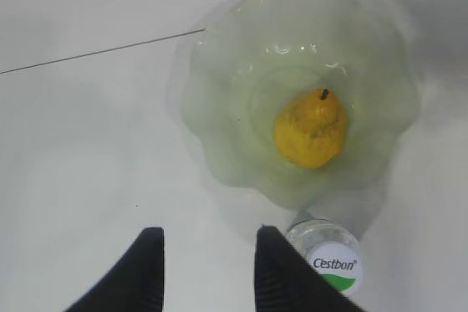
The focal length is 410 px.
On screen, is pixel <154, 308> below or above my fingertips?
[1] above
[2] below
[2] below
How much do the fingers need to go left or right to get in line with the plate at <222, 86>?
right: 2 centimetres
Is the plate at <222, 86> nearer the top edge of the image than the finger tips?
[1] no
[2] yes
[2] yes
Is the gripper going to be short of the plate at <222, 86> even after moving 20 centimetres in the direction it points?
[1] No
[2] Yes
[2] Yes
